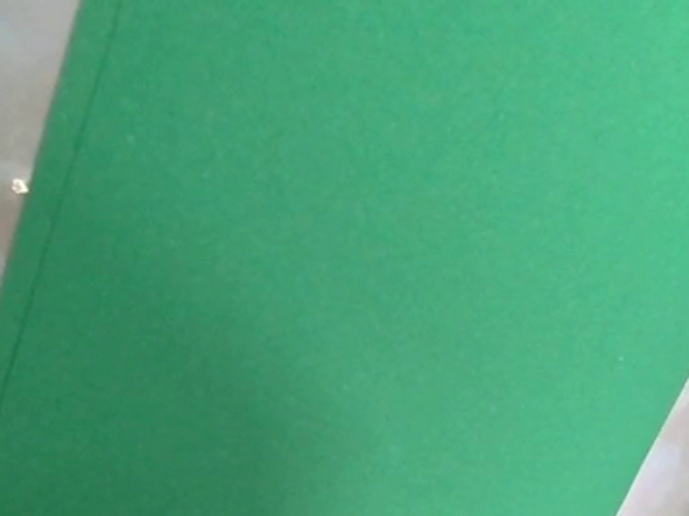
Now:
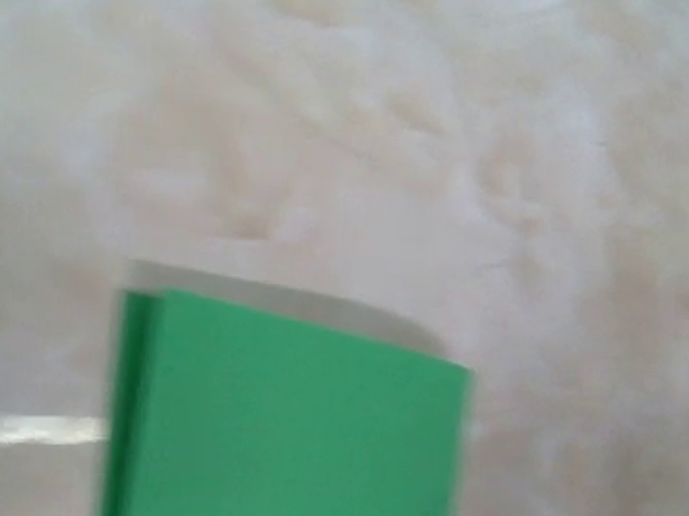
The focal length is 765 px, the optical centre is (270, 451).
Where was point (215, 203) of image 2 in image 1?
out of view
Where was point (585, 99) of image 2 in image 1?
out of view
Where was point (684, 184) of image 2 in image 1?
out of view
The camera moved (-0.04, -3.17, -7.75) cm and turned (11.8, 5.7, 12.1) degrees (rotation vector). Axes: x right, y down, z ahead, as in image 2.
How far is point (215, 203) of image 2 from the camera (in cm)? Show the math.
Same point in image 1: out of view, so can't triangulate
Estimated depth ~ 13.5 cm
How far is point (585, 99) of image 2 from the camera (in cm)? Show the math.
Same point in image 1: out of view, so can't triangulate
Estimated depth ~ 22.4 cm
